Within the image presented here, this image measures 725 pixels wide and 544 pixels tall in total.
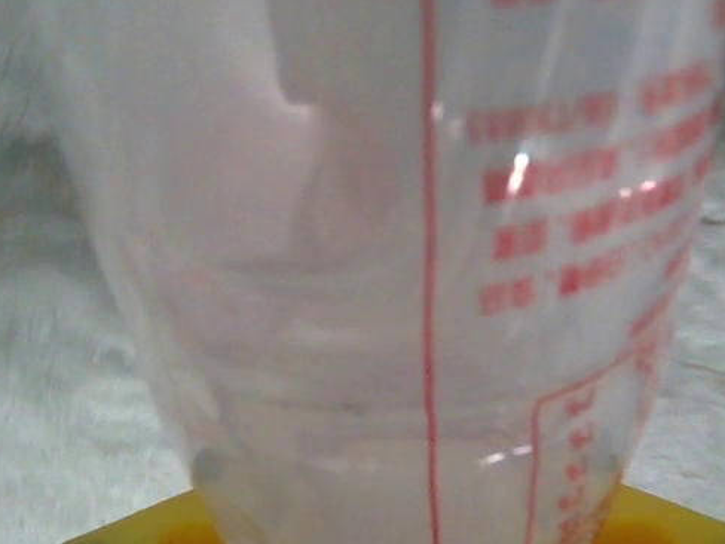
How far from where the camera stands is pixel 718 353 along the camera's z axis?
0.899 feet

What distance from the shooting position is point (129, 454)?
0.208 meters

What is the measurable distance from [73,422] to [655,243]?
25.5 centimetres

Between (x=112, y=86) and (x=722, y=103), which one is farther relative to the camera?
(x=722, y=103)

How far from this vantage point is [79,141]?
212 millimetres

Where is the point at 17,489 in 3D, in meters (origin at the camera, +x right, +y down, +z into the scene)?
(-0.114, 0.072, 0.199)

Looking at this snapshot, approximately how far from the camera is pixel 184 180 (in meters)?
0.213

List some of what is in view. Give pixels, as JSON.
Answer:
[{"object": "clear plastic bottle", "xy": [425, 211]}]

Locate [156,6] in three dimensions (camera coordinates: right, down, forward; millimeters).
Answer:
(-75, -97, 217)

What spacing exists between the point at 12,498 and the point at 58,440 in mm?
22

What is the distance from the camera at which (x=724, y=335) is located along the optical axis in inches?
10.86

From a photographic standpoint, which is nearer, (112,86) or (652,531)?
(652,531)

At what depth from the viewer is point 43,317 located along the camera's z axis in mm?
204

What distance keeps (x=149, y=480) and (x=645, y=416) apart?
214 mm

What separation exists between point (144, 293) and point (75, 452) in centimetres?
5.8

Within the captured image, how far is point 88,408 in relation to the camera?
8.09 inches

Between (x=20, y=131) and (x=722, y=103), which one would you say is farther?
(x=722, y=103)

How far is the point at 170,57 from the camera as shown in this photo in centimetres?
21.6
